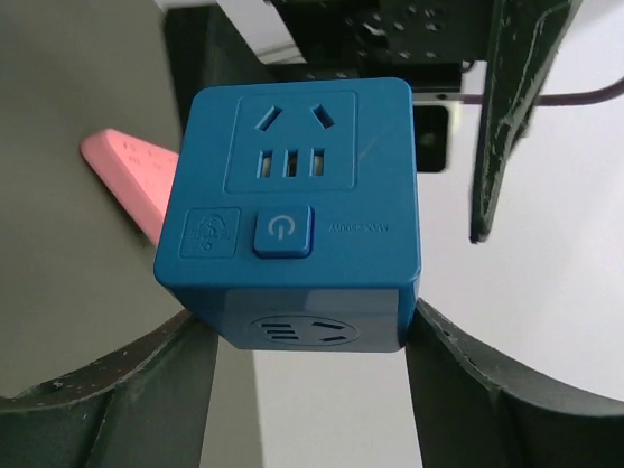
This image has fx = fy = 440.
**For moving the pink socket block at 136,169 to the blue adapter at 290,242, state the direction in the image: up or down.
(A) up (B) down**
(B)

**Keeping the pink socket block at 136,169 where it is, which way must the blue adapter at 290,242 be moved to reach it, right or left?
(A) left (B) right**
(A)

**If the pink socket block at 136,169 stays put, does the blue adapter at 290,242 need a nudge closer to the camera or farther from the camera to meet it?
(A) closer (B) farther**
(B)

